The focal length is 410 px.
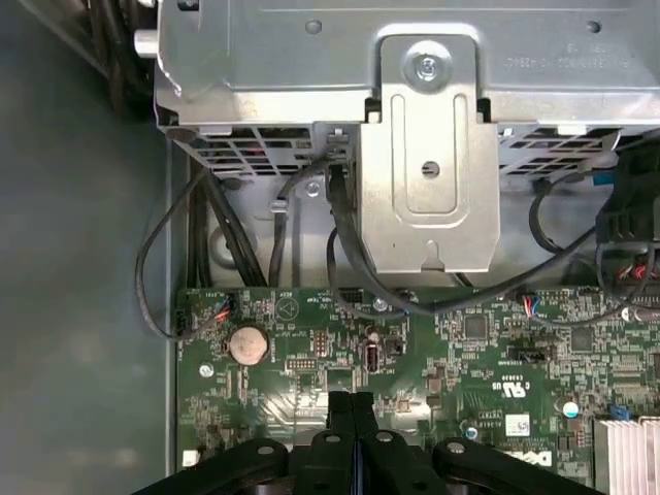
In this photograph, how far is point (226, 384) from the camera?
0.723 feet

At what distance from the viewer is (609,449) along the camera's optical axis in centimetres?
20.9

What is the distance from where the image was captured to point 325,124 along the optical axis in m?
0.15

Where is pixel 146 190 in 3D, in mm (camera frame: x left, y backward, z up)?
(85, -191, 29)

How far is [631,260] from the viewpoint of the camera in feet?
0.72

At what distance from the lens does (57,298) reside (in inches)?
4.88

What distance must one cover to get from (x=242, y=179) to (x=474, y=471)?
18.7 cm

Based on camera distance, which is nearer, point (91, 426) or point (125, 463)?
point (91, 426)

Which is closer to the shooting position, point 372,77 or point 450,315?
point 372,77

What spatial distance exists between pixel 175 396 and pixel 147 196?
109 mm

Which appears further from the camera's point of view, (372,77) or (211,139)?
(211,139)

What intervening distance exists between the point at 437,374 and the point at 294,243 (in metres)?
0.11

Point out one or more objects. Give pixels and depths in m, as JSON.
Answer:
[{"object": "green motherboard", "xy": [495, 352], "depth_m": 0.221}]

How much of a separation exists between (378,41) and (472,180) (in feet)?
0.20

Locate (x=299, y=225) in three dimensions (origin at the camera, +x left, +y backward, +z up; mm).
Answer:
(16, -238, 15)

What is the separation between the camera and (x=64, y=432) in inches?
5.04

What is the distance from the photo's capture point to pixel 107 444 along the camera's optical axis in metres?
0.15

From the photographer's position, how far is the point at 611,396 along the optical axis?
8.64 inches
